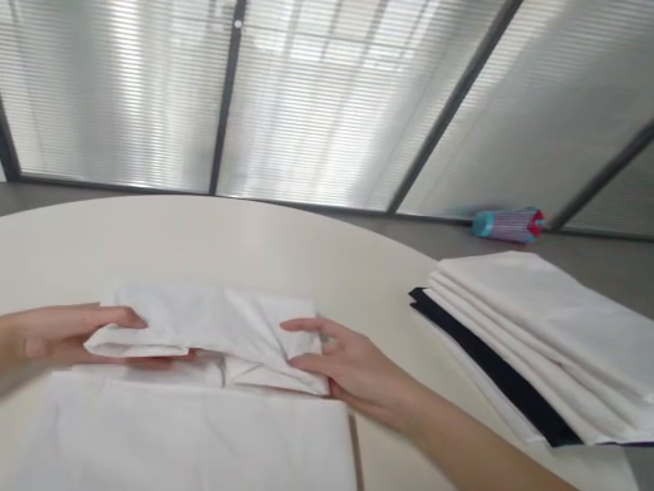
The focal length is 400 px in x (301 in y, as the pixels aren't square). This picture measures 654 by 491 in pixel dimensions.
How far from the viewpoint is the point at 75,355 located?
30.8 cm

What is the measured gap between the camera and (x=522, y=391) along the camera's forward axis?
399 millimetres

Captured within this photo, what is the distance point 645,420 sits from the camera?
0.34 m

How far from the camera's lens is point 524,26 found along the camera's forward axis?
3.48 m

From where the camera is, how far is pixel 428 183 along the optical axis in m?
2.65

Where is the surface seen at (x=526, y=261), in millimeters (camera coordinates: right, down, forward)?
(214, 26, 504)

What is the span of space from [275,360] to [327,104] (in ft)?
23.73

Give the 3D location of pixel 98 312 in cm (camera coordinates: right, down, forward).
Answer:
(-18.9, 7.4, 29.6)

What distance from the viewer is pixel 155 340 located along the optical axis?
0.31 m

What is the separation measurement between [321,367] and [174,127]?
15.855 feet

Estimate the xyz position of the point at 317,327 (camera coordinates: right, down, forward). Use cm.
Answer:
(-1.1, 10.6, 39.0)

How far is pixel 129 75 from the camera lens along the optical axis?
350.7 cm

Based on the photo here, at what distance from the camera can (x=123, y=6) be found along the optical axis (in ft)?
9.65

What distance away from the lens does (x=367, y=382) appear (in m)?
0.32
